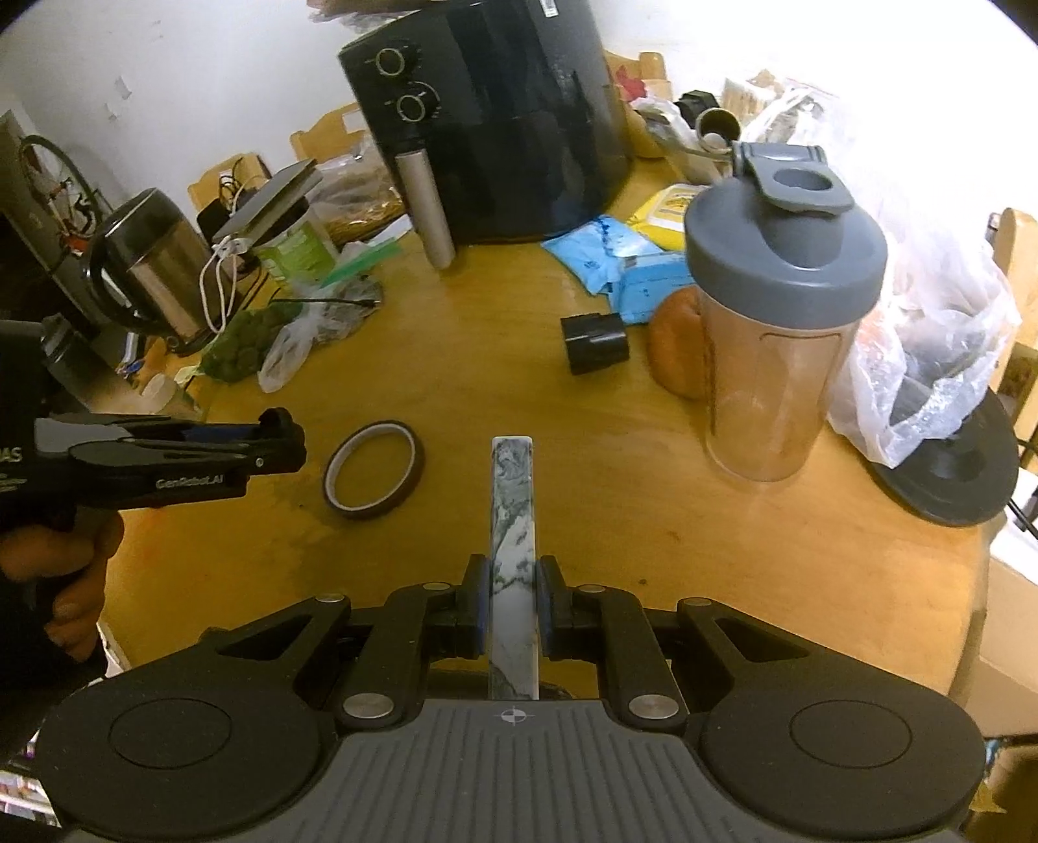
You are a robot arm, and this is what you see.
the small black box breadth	0.046 meters
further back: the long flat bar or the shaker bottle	the shaker bottle
